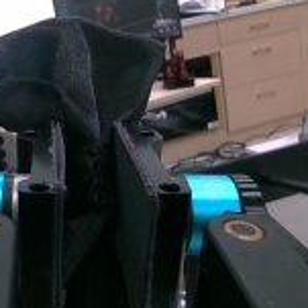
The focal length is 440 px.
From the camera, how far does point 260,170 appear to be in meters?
0.23

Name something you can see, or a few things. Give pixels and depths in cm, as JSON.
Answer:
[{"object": "bunched black cloth", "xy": [70, 70], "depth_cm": 13.2}]

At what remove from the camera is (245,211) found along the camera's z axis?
0.290ft

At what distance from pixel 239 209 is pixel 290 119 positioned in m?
3.19

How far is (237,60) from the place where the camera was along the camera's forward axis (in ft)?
9.48

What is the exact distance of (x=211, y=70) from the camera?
2.85 m

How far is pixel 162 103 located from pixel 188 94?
0.12m

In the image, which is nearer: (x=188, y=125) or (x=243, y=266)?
(x=243, y=266)

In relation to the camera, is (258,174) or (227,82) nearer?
(258,174)

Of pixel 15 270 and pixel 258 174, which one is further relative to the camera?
pixel 258 174

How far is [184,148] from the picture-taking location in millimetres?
2818

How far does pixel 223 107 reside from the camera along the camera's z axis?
9.560 feet

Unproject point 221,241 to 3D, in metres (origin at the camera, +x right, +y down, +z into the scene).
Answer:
(0.010, 0.013, 0.072)

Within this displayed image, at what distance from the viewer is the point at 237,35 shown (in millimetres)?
2859

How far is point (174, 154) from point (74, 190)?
2685 mm

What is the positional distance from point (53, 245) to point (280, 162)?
166mm

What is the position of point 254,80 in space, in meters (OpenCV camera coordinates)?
(0.597, -0.460, 2.974)

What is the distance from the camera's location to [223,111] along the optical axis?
2.92 meters
